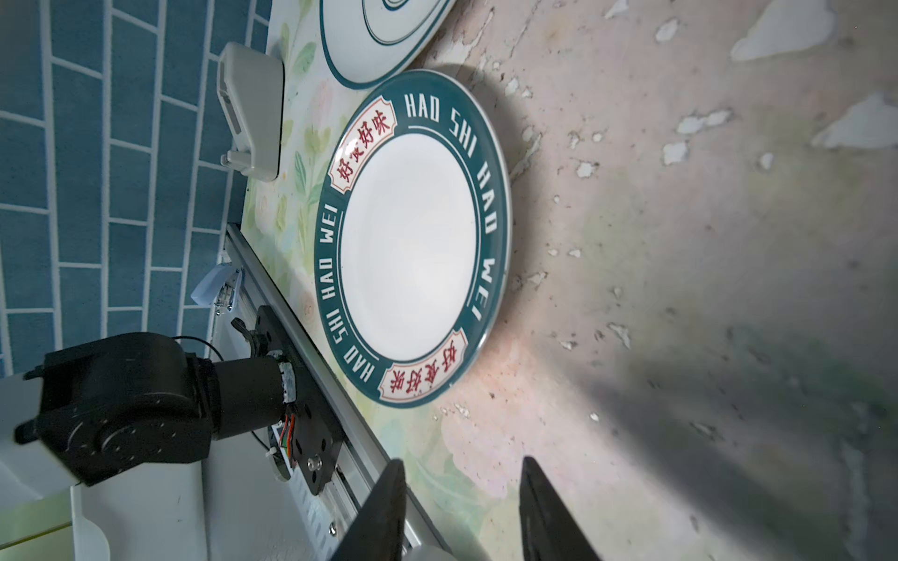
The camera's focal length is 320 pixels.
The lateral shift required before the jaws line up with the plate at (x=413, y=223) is 1.0in to the left.
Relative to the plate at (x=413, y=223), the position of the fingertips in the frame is lower.
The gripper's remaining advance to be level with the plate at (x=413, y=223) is 5.4in.
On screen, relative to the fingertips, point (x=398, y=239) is higher.
